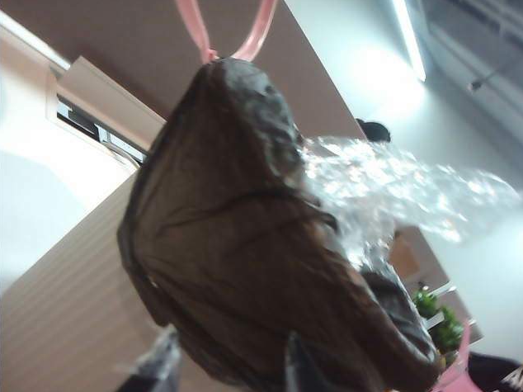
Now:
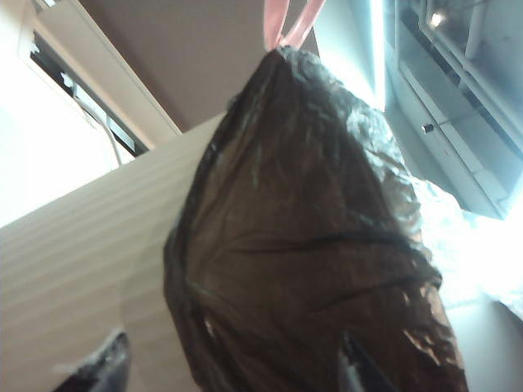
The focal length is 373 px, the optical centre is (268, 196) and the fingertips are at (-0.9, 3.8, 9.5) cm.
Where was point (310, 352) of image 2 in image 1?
[231, 288]
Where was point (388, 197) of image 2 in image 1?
[272, 161]
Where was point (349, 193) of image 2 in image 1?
[243, 164]
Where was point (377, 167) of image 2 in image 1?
[262, 139]
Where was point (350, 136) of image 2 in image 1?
[243, 121]
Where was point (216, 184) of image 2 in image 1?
[154, 180]
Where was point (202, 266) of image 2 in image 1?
[146, 241]
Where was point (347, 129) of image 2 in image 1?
[242, 116]
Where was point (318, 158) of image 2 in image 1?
[220, 143]
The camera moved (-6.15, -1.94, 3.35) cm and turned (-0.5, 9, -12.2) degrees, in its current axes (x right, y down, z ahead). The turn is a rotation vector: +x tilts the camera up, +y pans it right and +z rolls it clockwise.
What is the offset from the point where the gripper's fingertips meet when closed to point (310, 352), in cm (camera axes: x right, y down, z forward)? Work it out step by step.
Same point in image 1: (231, 288)
Lens distortion: small
Without the rotation = (231, 288) rotated by (0.5, -9, 12.2) degrees = (152, 271)
Shift in x = 152 - 310 = -158 px
Pixels from centre = 152 - 268 = -116 px
Depth = (focal length · move right - pixels from centre · move ahead) / shift = (373 · (-6.15) - (-116) · 3.35) / (-158) = (-2293.95 - (-388.6)) / (-158) = -1905.35 / (-158) = 12.1 cm
Right of the camera = (x - centre x) · depth / focal length = (310 - 268) · 12.1 / 373 = 1.4 cm
Down from the camera = (y - centre y) · depth / focal length = (352 - 196) · 12.1 / 373 = 5.1 cm
From the fingertips = (right, down, depth) - fingertips = (1.4, 5.1, 12.1) - (-0.9, 3.8, 9.5) = (2.3, 1.3, 2.6) cm
If I closed now, would that point be between the fingertips? no
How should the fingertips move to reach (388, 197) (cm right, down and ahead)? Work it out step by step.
Same point in image 1: (272, 161)
Lens distortion: small
Without the rotation = (272, 161) rotated by (0.5, -9, 12.2) degrees = (221, 153)
Shift in x = 221 - 388 = -167 px
Pixels from centre = 221 - 268 = -47 px
Depth = (focal length · move right - pixels from centre · move ahead) / shift = (373 · (-6.15) - (-47) · 3.35) / (-167) = (-2293.95 - (-157.45)) / (-167) = -2136.5 / (-167) = 12.8 cm
Right of the camera = (x - centre x) · depth / focal length = (388 - 268) · 12.8 / 373 = 4.1 cm
Down from the camera = (y - centre y) · depth / focal length = (197 - 196) · 12.8 / 373 = 0.0 cm
From the fingertips = (right, down, depth) - fingertips = (4.1, 0.0, 12.8) - (-0.9, 3.8, 9.5) = (5.0, -3.8, 3.3) cm
If I closed now, would that point be between the fingertips? no
